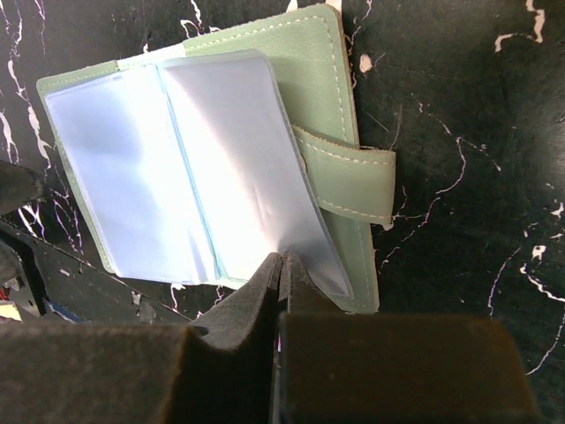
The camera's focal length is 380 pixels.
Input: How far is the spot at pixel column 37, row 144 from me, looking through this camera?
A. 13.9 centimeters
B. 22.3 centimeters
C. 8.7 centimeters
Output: B
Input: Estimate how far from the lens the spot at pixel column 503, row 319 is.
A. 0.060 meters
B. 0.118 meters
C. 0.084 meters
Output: B
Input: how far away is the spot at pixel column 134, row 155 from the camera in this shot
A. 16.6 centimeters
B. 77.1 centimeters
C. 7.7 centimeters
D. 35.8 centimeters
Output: A
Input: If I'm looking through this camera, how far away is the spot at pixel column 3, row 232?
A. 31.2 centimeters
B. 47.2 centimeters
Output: A
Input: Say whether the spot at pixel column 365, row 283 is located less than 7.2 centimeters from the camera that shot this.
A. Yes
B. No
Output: B
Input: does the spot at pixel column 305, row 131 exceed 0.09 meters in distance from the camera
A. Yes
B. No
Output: A
